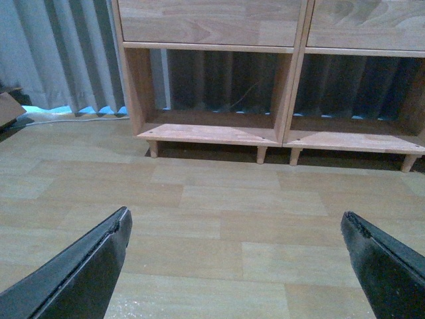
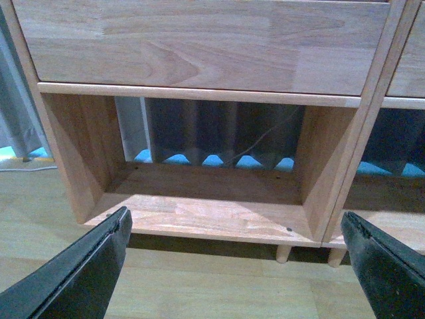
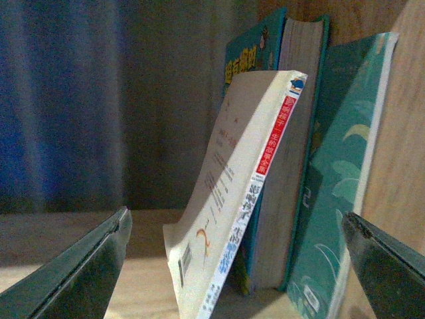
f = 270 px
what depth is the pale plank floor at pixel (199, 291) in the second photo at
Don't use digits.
Sixty-three centimetres.
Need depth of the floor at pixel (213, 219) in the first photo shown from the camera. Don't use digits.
Eighty-three centimetres.
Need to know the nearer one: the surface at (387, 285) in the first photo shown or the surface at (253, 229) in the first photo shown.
The surface at (387, 285) in the first photo shown.
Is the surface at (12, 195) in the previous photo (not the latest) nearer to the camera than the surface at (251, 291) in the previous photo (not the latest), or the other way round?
The surface at (251, 291) in the previous photo (not the latest).
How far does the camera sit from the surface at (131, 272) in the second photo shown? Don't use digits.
Sixty-seven centimetres.
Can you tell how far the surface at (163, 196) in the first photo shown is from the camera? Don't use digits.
Ninety-two centimetres.
